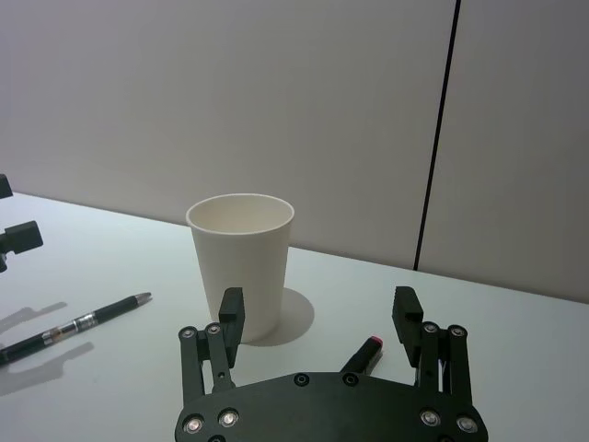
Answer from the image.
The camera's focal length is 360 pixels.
the spot at (407, 150) z distance from camera	0.39 meters
shallower of the spot at (381, 191) and the spot at (443, 319)	the spot at (443, 319)
the spot at (51, 121) z-depth	0.57 meters
